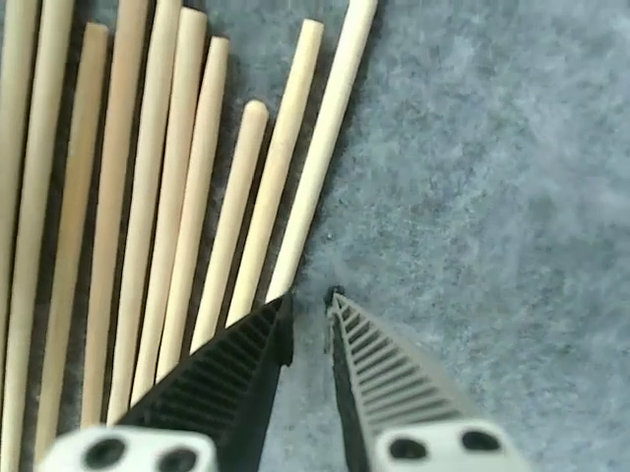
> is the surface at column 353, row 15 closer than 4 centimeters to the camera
no
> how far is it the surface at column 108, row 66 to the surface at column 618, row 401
16.9 centimeters
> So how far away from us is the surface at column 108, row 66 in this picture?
10.8 centimeters
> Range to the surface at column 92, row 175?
11.8 centimeters
